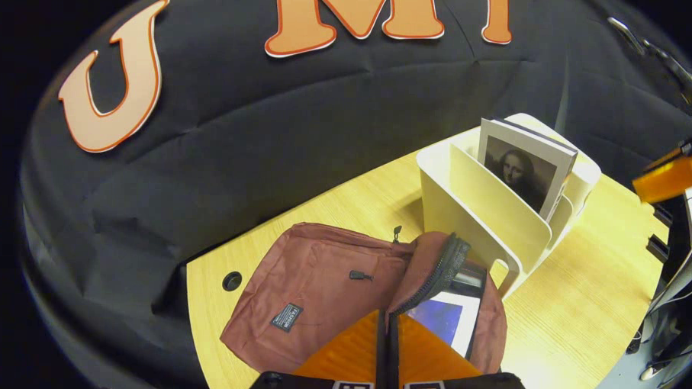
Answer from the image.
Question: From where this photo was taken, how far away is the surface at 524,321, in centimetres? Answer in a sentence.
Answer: The z-distance from the camera to the surface at 524,321 is 26.4 centimetres.

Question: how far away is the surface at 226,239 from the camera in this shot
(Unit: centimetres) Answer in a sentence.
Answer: The surface at 226,239 lies at roughly 58.3 centimetres from the camera.

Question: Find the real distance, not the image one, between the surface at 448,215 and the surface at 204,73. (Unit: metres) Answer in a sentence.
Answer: Between the surface at 448,215 and the surface at 204,73, the distance is 0.484 metres.

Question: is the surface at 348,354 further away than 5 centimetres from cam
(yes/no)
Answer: Yes

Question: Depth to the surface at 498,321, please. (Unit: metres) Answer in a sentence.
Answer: The surface at 498,321 appears at a camera distance of 0.248 metres.

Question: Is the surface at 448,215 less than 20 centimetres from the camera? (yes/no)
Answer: No

